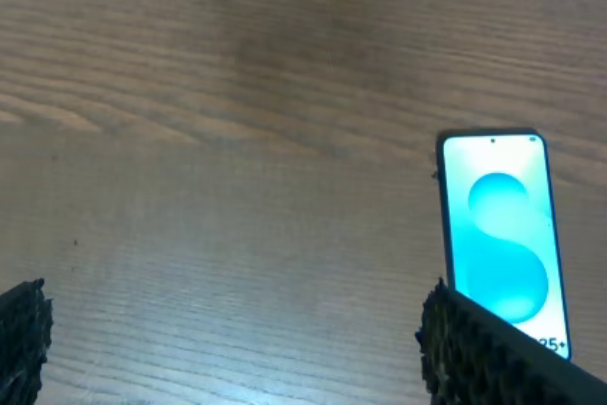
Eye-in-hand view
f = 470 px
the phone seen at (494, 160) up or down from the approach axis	Down
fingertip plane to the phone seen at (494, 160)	22 cm
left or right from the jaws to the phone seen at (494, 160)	Right
